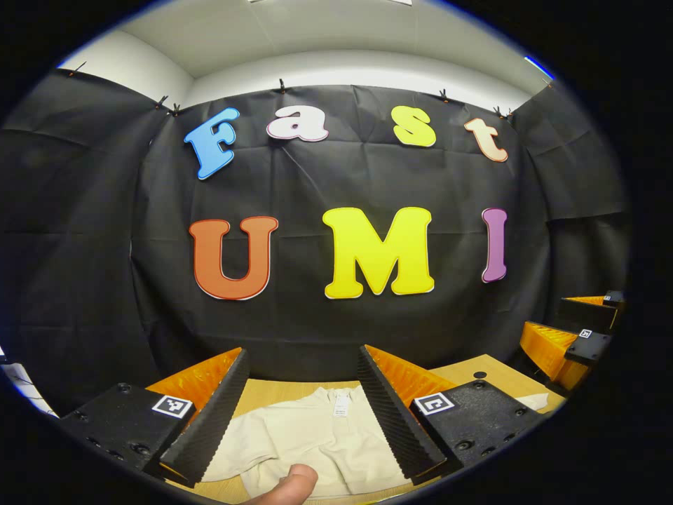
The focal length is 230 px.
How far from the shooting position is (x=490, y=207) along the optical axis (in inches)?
26.93

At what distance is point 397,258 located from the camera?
25.61 inches

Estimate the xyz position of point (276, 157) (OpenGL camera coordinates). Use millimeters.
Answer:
(-193, 369, -679)

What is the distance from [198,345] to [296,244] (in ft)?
1.745

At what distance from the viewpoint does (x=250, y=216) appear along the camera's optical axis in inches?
26.17

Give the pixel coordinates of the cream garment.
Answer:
(308, 442)

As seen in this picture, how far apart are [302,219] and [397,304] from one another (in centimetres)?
40.9

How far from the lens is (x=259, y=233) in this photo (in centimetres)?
65.6

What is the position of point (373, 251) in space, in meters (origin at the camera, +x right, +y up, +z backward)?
(0.108, 0.004, -0.646)

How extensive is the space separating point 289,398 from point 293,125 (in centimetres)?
104.0

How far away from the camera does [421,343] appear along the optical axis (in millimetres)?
656

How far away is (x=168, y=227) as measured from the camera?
2.044ft

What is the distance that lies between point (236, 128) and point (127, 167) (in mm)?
481

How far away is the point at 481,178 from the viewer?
702 millimetres

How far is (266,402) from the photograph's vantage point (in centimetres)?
48.4
